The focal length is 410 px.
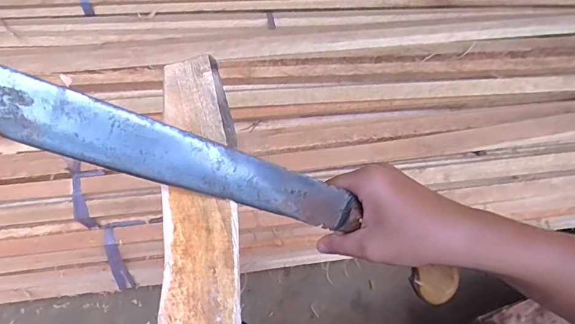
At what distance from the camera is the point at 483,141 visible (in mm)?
761

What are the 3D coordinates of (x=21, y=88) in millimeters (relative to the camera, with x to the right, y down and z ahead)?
(-168, -46, 246)

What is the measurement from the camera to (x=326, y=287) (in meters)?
0.923

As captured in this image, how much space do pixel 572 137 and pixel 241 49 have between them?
61.7 cm

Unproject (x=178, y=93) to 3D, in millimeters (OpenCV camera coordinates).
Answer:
(-89, -56, 329)

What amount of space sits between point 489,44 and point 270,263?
0.570 metres

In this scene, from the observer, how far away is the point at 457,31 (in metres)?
0.773

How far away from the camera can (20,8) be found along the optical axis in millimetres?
778

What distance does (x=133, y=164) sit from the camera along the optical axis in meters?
0.281

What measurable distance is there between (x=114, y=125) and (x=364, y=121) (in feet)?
1.985

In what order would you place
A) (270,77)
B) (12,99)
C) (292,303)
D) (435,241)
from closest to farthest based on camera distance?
(12,99)
(435,241)
(270,77)
(292,303)

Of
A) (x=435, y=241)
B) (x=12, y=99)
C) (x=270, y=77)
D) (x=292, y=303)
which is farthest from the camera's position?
(x=292, y=303)

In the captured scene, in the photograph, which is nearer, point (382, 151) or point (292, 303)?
point (382, 151)

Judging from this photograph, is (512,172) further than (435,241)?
Yes

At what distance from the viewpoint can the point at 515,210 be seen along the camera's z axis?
2.725 ft

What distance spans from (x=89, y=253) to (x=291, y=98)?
47.2cm

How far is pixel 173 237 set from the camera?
0.995 ft

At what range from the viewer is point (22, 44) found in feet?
2.369

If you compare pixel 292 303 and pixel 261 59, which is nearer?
pixel 261 59

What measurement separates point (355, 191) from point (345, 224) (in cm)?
2.9

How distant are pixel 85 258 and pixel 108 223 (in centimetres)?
7.9

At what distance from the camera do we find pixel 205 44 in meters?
0.721

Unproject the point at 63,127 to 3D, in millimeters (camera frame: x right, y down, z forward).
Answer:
(-149, -23, 261)
